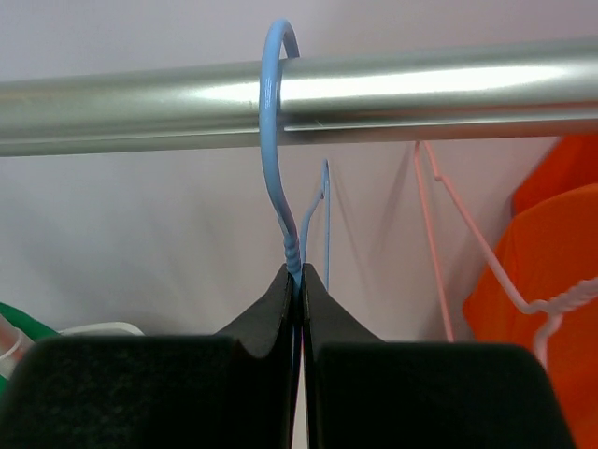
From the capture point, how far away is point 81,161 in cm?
40.0

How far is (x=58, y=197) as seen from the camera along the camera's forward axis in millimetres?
444

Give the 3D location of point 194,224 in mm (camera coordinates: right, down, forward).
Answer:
(-134, -4, 450)

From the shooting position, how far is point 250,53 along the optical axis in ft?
0.99

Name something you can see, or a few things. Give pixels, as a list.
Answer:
- metal rail [374, 89]
- bare light blue wire hanger [272, 172]
- pink hanger [439, 243]

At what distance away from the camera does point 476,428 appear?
0.098ft

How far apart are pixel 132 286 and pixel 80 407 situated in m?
0.58

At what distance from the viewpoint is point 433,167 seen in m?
0.36

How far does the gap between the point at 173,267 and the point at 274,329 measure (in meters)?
0.47

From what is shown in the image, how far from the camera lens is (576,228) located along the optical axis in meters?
0.26

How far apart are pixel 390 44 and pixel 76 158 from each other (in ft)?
1.13

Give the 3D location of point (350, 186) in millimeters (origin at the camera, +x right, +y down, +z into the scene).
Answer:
(50, -43, 387)

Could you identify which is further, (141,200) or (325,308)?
(141,200)

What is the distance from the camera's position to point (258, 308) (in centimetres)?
9.8

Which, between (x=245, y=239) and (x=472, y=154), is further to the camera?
(x=245, y=239)

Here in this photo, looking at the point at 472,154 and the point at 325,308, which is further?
the point at 472,154

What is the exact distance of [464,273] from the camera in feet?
1.51

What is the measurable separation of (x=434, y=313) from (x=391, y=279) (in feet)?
0.33
